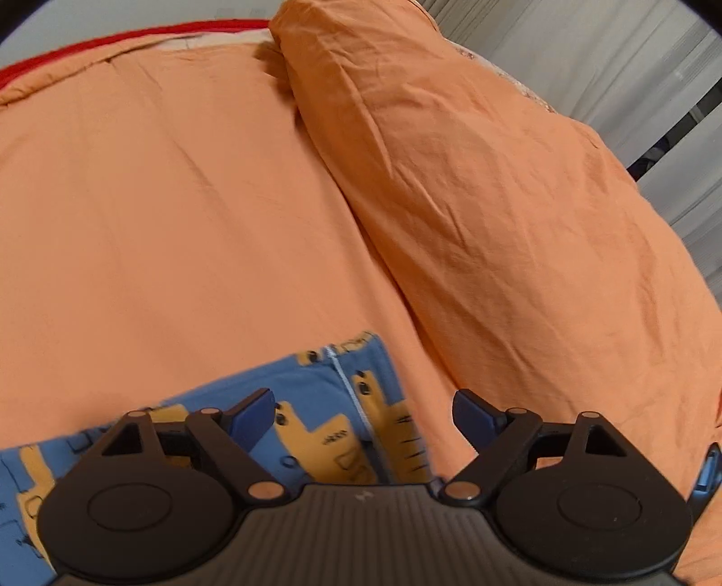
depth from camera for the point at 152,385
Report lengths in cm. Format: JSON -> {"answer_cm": 15.8}
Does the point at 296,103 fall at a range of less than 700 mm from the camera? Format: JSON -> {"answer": true}
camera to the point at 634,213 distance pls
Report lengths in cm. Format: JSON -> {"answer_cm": 27.5}
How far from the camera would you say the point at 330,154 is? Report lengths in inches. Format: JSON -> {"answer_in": 11.0}
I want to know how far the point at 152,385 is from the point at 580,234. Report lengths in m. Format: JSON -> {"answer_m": 0.332}
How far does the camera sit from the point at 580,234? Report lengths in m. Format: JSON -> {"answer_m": 0.239}
